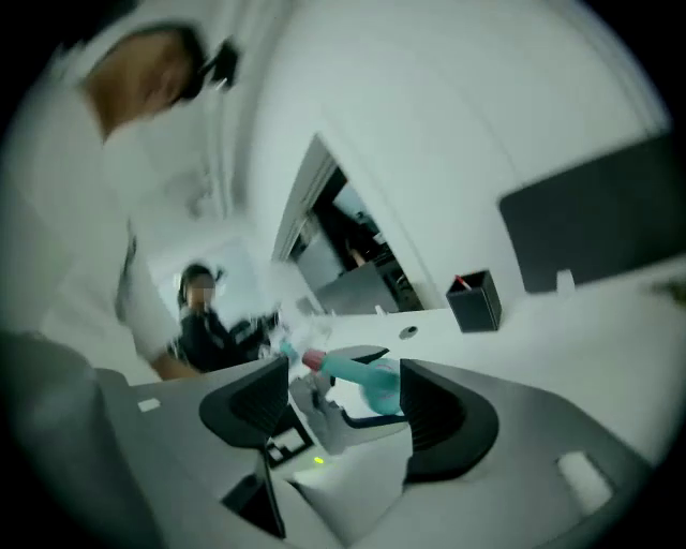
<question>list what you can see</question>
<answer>Gripper fingers, a teal object with a pinkish part, a black pen holder, a dark flat panel, a black and white marker and people.</answer>
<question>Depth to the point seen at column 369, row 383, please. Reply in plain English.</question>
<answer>The point seen at column 369, row 383 sits about 6.5 in away.</answer>
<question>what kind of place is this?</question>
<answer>a white indoor room, like an office or lab</answer>
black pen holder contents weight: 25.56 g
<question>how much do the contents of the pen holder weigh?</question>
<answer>The contents weigh 25.56 g.</answer>
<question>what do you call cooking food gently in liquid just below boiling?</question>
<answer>simmering</answer>
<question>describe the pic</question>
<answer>A fisheye view past two dark gripper fingers shows a teal object with a pinkish end, with a white surface, a black pen holder and people in the room behind.</answer>
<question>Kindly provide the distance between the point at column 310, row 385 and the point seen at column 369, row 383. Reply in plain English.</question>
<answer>Straight line: 2.7 in.</answer>
